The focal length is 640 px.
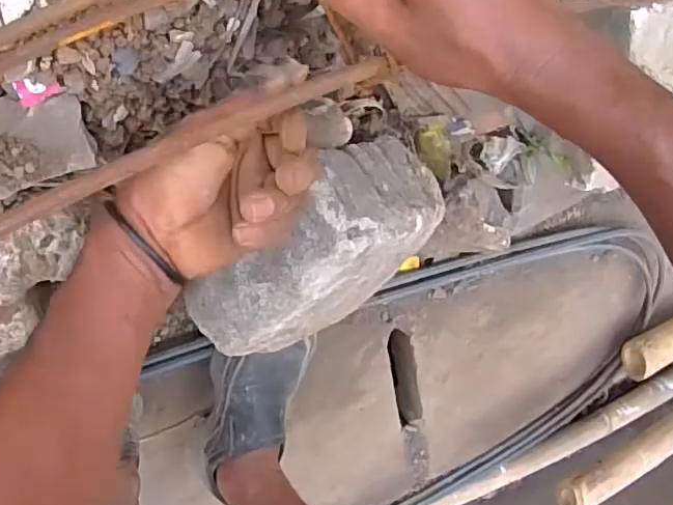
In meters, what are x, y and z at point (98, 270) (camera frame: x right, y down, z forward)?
(-0.123, 0.008, 0.316)

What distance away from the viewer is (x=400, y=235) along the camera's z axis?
1.502 feet

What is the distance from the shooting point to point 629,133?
0.776 feet

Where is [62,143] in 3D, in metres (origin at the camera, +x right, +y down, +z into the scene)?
(-0.158, -0.068, 0.348)

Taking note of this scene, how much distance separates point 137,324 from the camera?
0.324 metres

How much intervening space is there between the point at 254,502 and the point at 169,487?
0.188 metres

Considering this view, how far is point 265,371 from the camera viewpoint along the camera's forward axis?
2.027 ft

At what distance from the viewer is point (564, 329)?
0.894 m

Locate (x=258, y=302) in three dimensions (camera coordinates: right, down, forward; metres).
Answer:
(-0.056, 0.035, 0.449)

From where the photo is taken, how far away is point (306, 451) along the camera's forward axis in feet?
2.725

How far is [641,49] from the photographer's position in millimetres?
410

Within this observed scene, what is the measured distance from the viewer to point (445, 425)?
2.988 feet

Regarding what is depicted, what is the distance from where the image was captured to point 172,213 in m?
0.328
